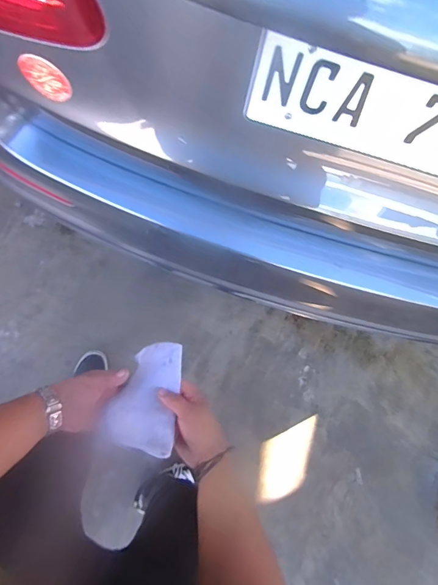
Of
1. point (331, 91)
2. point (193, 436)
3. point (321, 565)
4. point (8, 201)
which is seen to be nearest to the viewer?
point (331, 91)

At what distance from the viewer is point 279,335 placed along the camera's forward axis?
1.37 meters

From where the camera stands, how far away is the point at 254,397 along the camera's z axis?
4.206 feet

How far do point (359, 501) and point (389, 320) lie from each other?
1.973 feet

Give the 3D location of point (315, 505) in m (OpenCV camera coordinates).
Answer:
(0.299, 0.663, 1.256)

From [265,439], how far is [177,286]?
566 mm

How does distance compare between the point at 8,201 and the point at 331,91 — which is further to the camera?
the point at 8,201

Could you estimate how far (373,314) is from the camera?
1212 mm

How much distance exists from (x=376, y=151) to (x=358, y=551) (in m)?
1.25

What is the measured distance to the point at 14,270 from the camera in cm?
132.8

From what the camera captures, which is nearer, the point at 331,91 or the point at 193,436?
the point at 331,91

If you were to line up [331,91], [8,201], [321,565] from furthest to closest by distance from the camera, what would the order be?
[8,201] > [321,565] > [331,91]

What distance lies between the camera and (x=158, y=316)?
1353mm

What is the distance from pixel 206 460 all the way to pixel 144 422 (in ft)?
0.33

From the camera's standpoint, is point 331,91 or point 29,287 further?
point 29,287

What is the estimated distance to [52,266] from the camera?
1.34 metres

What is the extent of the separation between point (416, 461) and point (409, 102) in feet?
4.02

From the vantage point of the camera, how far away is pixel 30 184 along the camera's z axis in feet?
3.08

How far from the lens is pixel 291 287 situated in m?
1.33

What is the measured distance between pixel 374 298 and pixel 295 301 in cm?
25.2

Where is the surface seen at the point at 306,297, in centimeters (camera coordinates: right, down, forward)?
(28.8, 1.7, 132.7)

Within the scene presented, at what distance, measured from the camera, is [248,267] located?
1328mm

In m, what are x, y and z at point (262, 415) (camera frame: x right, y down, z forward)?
(0.131, 0.374, 1.229)
